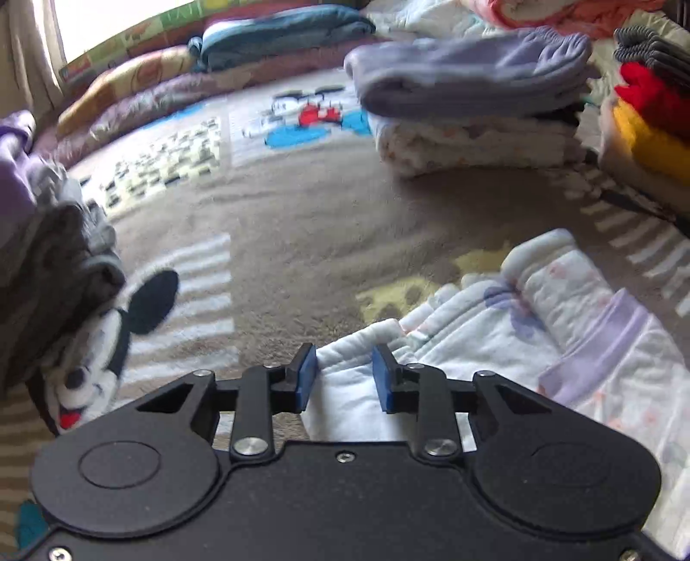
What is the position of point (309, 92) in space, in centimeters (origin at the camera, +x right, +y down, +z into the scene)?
(-7.9, -39.0, 59.0)

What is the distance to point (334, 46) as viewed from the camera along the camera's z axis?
31.73 inches

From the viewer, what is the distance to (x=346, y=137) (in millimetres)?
374

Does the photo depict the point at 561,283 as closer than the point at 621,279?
Yes

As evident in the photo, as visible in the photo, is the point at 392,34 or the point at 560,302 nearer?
the point at 560,302

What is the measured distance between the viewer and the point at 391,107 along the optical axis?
21.4 cm

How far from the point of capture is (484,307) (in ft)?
0.529

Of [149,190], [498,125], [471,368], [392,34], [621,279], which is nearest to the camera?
[471,368]

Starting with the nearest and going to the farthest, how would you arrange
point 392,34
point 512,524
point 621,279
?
point 512,524
point 621,279
point 392,34

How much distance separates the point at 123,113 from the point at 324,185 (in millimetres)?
901

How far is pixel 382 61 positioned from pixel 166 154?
1.409 feet

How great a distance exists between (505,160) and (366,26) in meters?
0.872

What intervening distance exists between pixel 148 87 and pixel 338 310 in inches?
41.65

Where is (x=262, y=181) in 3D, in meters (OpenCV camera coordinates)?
(-0.090, -0.103, 0.322)

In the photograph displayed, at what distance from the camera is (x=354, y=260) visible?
0.221 metres

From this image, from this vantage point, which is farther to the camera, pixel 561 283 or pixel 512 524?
pixel 561 283

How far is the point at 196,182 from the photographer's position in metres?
0.357

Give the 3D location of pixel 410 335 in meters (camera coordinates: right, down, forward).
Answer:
(0.032, 0.029, 0.156)

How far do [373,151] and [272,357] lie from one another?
0.833 feet

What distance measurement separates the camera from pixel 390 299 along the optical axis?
0.639ft

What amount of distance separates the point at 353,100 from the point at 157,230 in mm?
391

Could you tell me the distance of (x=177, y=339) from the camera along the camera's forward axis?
0.191 m

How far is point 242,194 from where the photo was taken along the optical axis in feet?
1.013
